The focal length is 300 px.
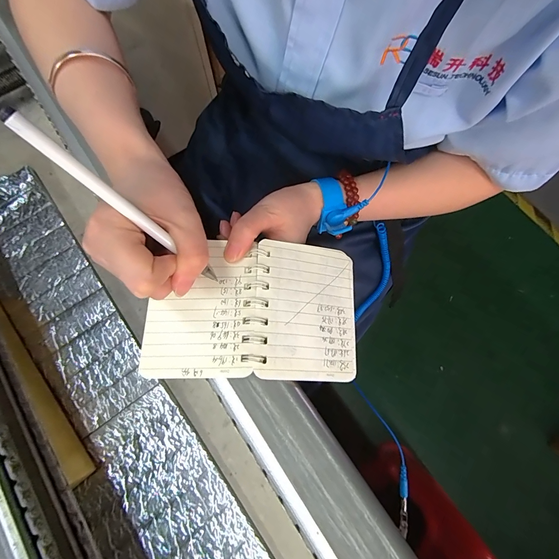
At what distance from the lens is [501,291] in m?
1.00

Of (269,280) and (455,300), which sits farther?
(455,300)

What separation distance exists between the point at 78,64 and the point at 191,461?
1.120 ft

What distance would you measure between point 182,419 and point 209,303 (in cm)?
15.3

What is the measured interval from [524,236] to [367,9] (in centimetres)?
117.2

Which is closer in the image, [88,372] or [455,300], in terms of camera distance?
[88,372]

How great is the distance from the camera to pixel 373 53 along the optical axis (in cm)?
19.1

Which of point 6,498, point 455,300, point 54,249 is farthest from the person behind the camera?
point 455,300

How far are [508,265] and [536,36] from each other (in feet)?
3.57

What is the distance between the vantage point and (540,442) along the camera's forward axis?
817 millimetres

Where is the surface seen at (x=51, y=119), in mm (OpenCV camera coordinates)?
(-211, -149, 277)

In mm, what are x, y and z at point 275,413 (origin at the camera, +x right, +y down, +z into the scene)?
(-3, 89, 198)

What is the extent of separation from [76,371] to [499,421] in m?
1.04

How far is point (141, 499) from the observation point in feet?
0.91

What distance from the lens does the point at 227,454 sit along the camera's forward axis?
296 millimetres

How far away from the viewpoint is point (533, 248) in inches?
40.10

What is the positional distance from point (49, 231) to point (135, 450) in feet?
0.88

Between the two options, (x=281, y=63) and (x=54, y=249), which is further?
(x=54, y=249)

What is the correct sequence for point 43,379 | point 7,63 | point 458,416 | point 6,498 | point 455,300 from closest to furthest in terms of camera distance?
point 6,498 < point 43,379 < point 7,63 < point 458,416 < point 455,300

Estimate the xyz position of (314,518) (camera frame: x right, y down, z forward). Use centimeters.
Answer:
(2.1, 14.7, 18.3)

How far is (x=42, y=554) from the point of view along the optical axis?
0.19 m

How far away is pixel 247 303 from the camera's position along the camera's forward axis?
21.1 cm

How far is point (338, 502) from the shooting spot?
0.18 m
